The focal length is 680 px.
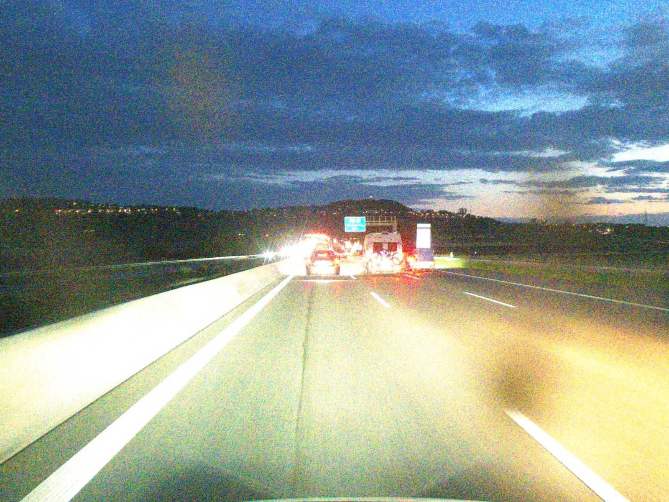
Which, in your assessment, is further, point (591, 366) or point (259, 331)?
point (259, 331)

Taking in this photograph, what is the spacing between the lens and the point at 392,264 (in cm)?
3758

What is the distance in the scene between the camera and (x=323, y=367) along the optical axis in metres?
8.81

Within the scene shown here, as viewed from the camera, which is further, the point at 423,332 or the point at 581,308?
the point at 581,308

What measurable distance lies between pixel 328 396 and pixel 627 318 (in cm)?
1035

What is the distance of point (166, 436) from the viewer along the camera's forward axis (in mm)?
5441

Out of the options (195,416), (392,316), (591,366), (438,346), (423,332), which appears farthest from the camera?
(392,316)

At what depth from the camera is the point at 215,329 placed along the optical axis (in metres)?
12.8

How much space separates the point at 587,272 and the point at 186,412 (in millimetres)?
31201

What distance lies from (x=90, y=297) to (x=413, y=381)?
554cm

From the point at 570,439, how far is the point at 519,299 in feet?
51.2

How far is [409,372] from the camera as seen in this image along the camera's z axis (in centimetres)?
850

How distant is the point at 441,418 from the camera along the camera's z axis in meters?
6.18

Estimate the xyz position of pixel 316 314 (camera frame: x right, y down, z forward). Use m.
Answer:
(-0.41, 1.42, 15.81)

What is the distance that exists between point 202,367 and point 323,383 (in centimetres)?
182

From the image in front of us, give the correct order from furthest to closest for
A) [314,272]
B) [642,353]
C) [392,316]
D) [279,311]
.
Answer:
[314,272] → [279,311] → [392,316] → [642,353]

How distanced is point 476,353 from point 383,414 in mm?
4127

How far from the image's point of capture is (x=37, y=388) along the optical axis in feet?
18.8

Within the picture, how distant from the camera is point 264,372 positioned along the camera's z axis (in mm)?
8434

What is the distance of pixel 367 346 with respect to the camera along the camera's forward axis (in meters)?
10.7

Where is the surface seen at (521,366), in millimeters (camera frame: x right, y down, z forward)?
(2533, 1486, 9140)

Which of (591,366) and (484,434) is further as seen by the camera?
(591,366)

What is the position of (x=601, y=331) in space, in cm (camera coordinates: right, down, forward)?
(506, 145, 1276)
